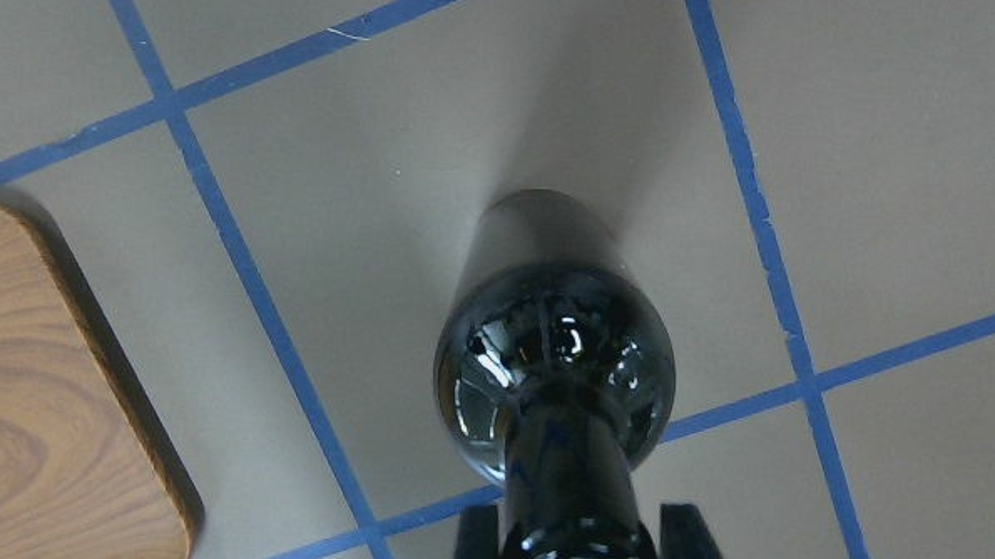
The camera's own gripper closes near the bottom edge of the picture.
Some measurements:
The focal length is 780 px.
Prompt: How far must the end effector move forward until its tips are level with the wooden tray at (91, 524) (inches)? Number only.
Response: 9.6

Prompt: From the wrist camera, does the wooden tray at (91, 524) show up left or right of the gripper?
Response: left

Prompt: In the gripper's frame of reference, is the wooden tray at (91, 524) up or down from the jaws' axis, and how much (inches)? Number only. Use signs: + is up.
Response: -4.3

